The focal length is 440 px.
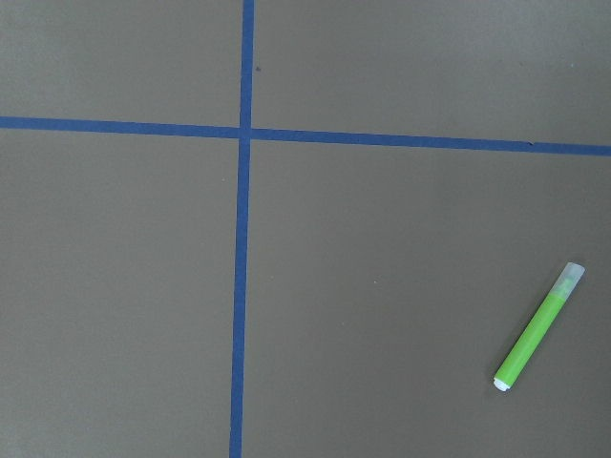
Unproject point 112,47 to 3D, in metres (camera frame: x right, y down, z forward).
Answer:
(-0.168, -0.160, 0.384)

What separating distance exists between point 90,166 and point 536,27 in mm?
431

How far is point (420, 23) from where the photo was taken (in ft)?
1.35

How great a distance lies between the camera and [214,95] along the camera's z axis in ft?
1.28

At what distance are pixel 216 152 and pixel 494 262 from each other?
0.890 ft

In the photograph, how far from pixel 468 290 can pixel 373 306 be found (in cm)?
8.9

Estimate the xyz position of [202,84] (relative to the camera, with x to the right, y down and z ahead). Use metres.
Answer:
(-0.090, -0.129, 0.390)

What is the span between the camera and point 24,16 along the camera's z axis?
0.38 metres

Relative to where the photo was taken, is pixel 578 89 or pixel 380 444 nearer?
pixel 380 444

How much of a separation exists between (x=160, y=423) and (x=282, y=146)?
0.852 feet

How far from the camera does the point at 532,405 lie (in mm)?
406

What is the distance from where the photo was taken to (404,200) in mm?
403

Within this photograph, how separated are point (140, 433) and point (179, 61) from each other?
0.32 m

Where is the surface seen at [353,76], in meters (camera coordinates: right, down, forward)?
(0.044, -0.141, 0.404)

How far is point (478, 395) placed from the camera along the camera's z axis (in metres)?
0.40

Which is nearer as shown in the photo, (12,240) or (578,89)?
(12,240)

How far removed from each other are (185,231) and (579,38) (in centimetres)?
41.6

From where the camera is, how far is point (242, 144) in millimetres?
391

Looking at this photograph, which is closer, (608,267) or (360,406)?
(360,406)

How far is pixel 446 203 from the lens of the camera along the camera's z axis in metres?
0.41

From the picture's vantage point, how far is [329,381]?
1.278 ft
